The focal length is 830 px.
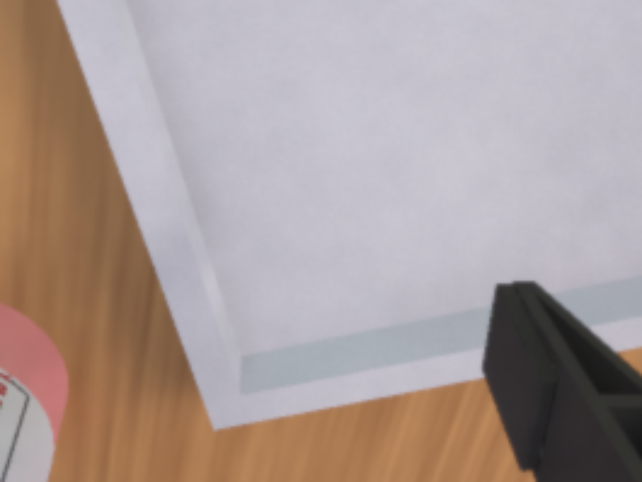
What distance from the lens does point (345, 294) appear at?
0.15 metres

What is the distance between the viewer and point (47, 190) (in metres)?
0.14

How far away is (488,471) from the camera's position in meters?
0.19

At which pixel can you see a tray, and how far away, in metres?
(459,6), 0.125 metres

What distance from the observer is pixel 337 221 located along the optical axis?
0.14 metres

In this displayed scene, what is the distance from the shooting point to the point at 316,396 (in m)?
0.15

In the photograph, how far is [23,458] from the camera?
135mm
